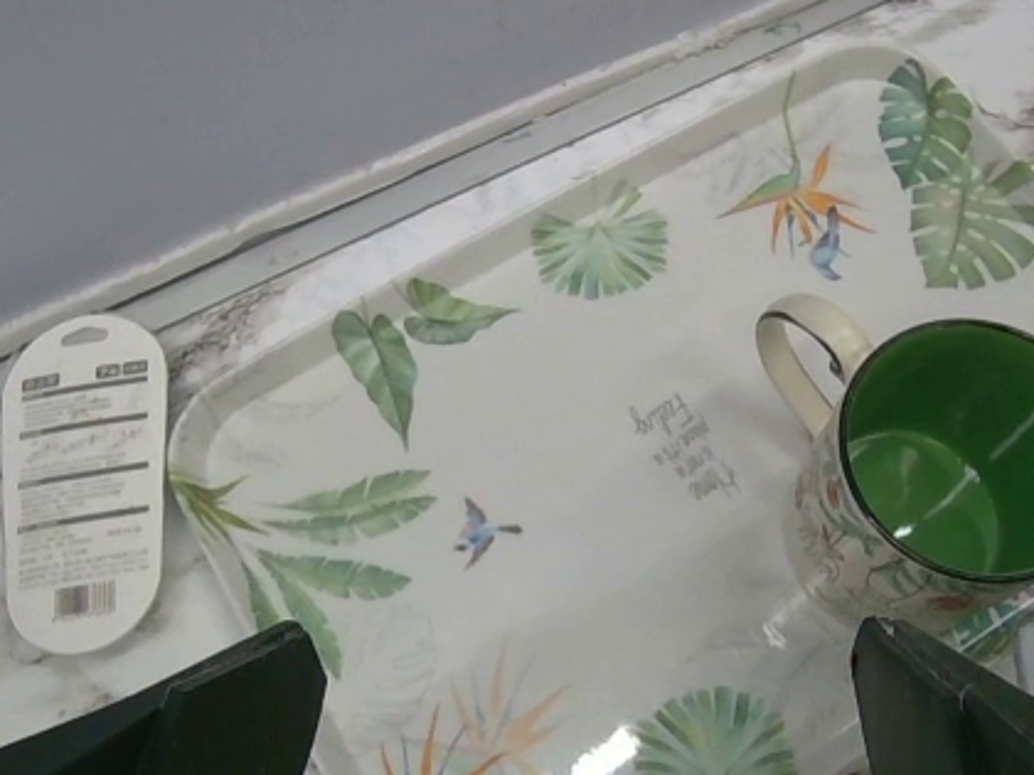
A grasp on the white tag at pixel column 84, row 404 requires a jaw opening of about 76 mm.
